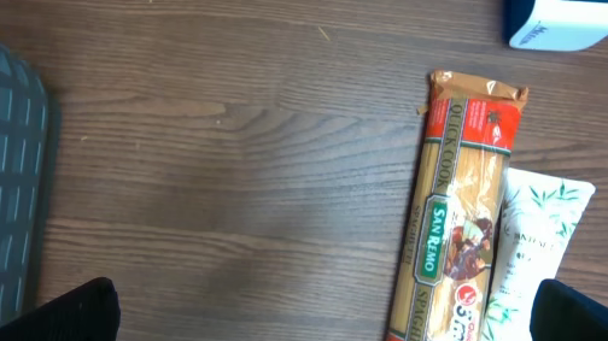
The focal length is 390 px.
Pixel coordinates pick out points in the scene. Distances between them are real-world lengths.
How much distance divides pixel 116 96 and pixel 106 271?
0.166 m

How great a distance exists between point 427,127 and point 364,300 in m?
0.179

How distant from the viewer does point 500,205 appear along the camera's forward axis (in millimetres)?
358

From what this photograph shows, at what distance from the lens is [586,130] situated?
1.294 ft

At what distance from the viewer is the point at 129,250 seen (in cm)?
37.5

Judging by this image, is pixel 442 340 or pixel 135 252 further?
pixel 135 252

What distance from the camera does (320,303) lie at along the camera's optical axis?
1.233ft

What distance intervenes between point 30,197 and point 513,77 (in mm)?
474

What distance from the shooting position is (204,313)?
0.373 metres

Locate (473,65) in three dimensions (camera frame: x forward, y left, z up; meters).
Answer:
(0.396, -0.176, 0.109)

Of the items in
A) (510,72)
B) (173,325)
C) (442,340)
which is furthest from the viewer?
(510,72)

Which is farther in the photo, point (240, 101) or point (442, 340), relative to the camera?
point (240, 101)

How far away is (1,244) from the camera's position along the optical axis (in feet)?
1.021

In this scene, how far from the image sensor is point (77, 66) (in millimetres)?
385

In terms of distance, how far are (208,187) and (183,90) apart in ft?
0.320

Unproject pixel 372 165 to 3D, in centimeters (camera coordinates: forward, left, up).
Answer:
(38.6, -6.8, 0.5)

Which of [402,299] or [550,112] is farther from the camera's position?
[550,112]

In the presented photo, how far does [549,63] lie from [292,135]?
11.11 inches

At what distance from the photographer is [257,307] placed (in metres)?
0.374

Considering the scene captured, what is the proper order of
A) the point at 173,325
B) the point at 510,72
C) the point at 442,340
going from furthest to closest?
the point at 510,72 > the point at 173,325 > the point at 442,340

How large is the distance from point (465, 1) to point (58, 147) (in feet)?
1.420

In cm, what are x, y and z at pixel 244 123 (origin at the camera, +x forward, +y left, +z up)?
(38.5, 5.8, 4.6)

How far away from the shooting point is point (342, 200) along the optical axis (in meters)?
0.383
